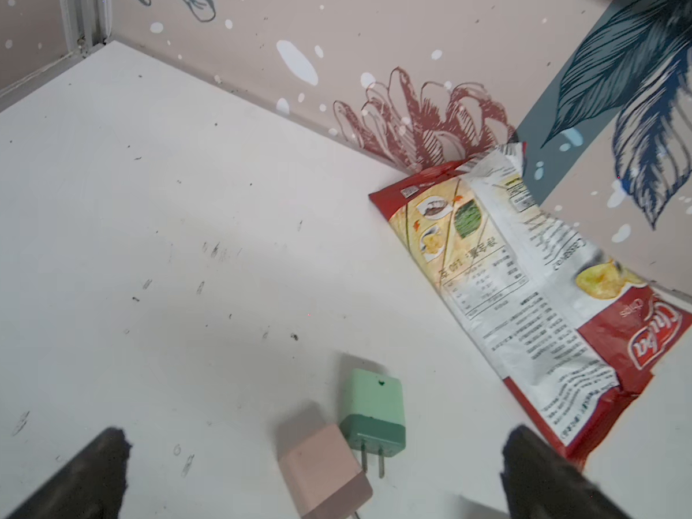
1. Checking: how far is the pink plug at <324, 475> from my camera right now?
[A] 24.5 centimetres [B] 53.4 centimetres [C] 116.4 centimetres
[A] 24.5 centimetres
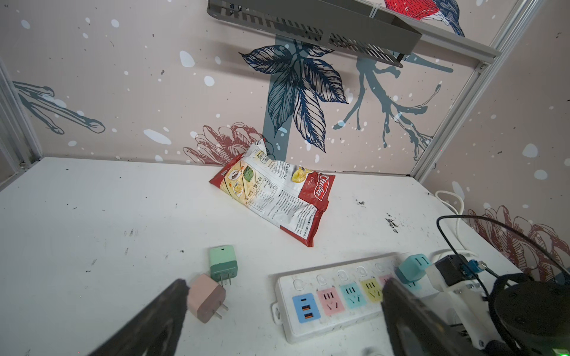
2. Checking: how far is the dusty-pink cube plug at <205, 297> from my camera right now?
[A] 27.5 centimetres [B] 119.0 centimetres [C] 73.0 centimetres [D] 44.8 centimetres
[A] 27.5 centimetres
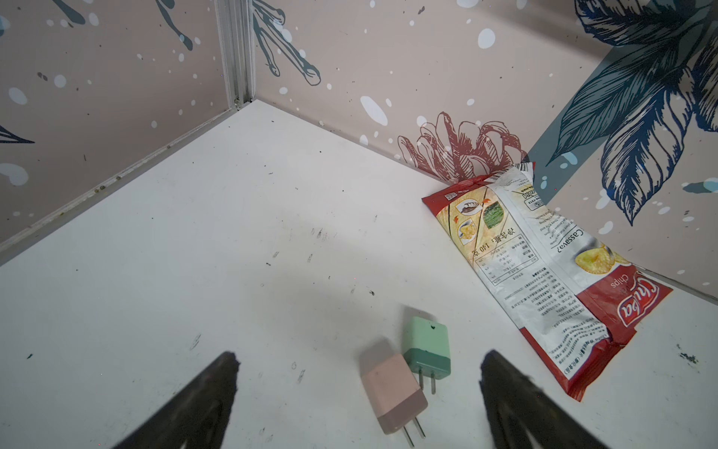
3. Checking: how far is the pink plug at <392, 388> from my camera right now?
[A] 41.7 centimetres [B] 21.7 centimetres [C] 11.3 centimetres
[B] 21.7 centimetres
